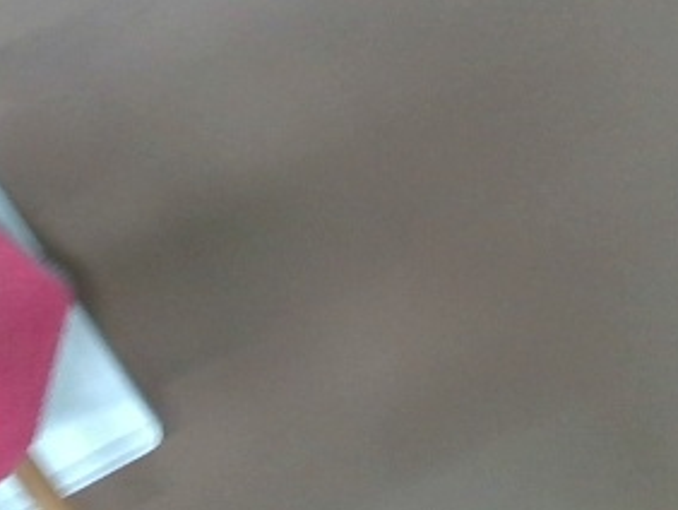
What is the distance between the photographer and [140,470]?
20.24 inches

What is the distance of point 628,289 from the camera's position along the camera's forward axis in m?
0.531

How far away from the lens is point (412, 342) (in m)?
0.518

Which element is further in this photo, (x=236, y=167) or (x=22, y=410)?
(x=236, y=167)

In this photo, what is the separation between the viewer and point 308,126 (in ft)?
1.530

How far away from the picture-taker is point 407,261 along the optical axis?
0.502 metres

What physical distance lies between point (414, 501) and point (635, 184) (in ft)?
0.700

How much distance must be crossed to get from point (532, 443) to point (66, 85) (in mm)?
325

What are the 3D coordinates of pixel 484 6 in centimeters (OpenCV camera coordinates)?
(7.0, -12.2, 46.3)

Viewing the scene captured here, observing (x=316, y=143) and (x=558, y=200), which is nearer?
(x=316, y=143)

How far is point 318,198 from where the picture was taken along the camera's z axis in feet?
1.576

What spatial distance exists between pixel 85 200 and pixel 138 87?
0.064 metres

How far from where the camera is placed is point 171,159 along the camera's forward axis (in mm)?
459

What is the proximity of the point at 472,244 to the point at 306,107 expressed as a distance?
0.381 feet

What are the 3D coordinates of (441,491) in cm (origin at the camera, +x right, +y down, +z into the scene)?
(5.5, 13.3, 55.4)

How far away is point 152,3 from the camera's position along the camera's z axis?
1.415 ft

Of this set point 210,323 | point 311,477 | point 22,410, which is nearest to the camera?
point 22,410

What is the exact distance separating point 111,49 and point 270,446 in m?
0.234

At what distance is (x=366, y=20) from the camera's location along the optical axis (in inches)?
17.88

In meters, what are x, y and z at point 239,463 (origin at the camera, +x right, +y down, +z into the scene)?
(-0.057, 0.115, 0.524)

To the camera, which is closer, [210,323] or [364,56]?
[364,56]

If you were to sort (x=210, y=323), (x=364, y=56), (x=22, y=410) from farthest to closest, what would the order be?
(x=210, y=323) > (x=364, y=56) > (x=22, y=410)

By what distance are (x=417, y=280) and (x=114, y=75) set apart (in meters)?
0.191
